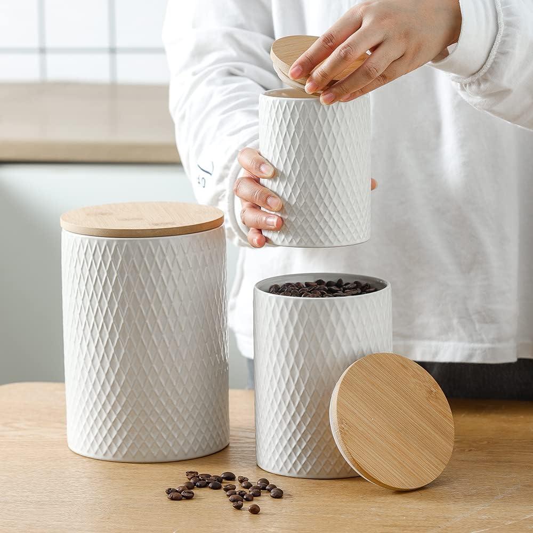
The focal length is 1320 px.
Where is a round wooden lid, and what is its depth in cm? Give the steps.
Position in the image: (142, 219)
Edge pixels: (61, 222), (222, 217)
Size in pixels = √((222 - 61)² + (222 - 217)²) = 161 px
Physical size ≈ 13.2 cm
Depth = focal length · physical size / size in pixels = 1320 · 13.2 / 161 = 108.2 cm
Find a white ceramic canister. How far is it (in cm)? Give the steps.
Position in the image: (144, 330)
Edge pixels: (142, 204), (148, 460)
Size in pixels = √((148 - 142)² + (460 - 204)²) = 256 px
Physical size ≈ 20.5 cm
Depth = focal length · physical size / size in pixels = 1320 · 20.5 / 256 = 105.7 cm
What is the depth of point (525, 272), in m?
1.283
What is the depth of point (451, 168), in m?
1.251
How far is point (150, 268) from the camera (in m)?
1.042
